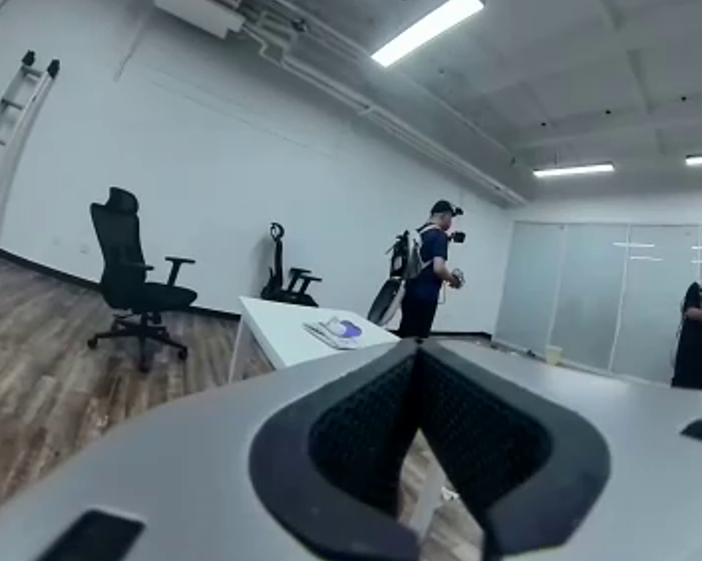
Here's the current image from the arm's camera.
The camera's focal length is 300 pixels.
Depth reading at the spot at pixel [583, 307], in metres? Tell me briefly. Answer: 3.94 meters or so.
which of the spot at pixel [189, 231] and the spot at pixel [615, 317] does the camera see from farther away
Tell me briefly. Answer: The spot at pixel [615, 317] is farther.
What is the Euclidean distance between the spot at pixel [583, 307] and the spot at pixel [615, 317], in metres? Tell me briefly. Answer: Around 0.53 meters.
